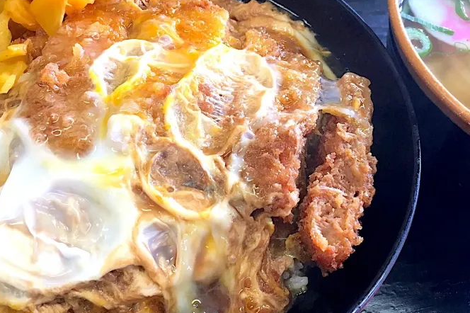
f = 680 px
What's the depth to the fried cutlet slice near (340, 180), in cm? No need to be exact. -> The camera is 25 centimetres from the fried cutlet slice near (340, 180).
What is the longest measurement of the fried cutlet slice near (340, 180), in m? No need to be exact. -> close to 0.07 metres
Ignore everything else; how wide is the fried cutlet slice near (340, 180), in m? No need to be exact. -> I'd say 0.02 metres.
